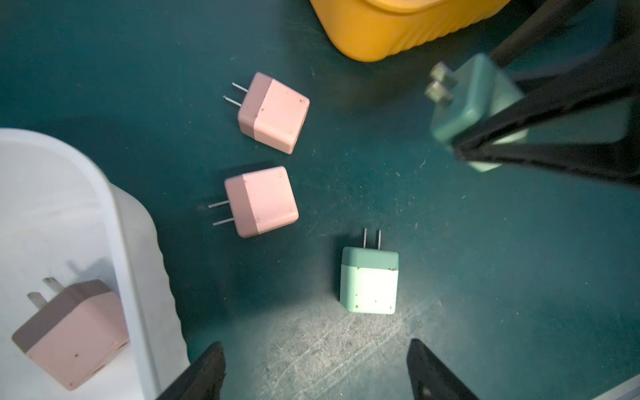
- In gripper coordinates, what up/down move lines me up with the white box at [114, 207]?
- up by 4.2 cm
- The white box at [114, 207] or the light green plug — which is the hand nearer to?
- the light green plug
